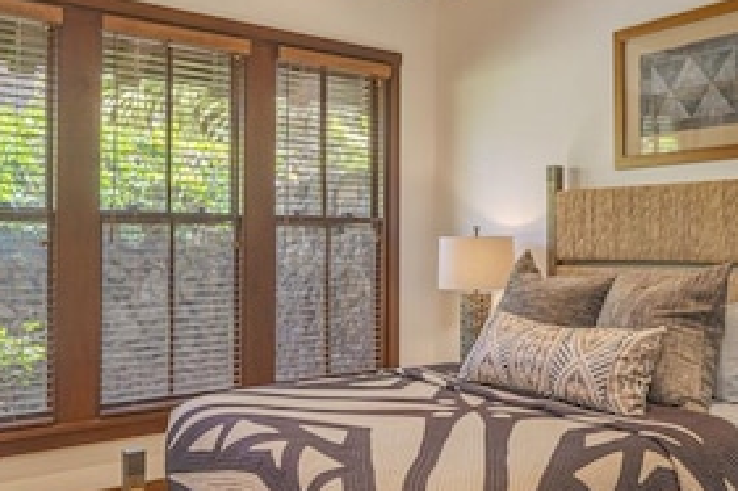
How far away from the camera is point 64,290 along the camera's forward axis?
12.4 ft

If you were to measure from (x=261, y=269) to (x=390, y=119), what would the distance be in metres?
1.28

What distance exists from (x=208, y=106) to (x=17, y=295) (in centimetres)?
132

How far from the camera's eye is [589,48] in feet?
12.5

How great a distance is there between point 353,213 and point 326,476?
2944 millimetres

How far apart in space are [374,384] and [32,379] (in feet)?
5.83

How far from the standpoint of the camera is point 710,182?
315cm

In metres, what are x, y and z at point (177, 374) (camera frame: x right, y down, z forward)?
(-0.96, 0.66, 4.09)

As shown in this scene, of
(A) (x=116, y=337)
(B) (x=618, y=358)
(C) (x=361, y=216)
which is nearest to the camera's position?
(B) (x=618, y=358)

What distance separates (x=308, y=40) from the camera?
443 cm

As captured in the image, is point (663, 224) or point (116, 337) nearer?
point (663, 224)

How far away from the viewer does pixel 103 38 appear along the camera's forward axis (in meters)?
3.87

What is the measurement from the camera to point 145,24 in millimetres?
3939

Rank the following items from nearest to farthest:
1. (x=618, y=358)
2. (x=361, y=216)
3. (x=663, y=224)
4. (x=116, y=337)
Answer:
(x=618, y=358), (x=663, y=224), (x=116, y=337), (x=361, y=216)

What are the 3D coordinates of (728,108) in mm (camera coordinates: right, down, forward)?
(1581, -600, 3126)

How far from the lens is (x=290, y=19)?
440cm

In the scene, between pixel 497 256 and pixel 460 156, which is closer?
pixel 497 256

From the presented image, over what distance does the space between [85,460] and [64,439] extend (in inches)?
6.0

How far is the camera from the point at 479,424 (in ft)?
7.10

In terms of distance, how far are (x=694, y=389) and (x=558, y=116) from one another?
79.3 inches

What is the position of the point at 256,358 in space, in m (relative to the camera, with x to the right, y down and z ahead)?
(-0.59, 0.62, 4.29)

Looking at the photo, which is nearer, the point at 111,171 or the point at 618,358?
the point at 618,358

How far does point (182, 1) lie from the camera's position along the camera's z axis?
4.07 m
